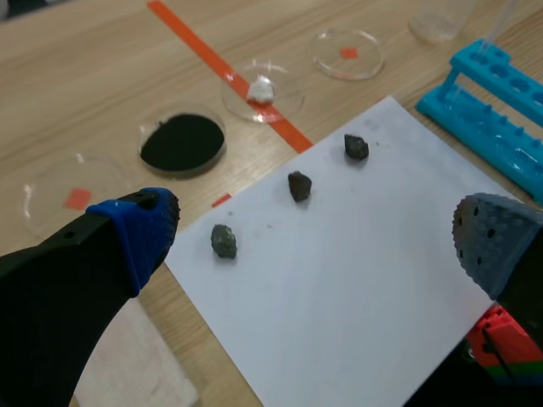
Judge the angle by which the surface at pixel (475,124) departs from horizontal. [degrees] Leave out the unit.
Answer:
2
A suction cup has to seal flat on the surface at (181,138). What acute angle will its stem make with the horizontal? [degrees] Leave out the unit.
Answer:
87
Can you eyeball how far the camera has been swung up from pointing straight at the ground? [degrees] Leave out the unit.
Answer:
30
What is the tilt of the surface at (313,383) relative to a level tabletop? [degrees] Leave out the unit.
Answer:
1
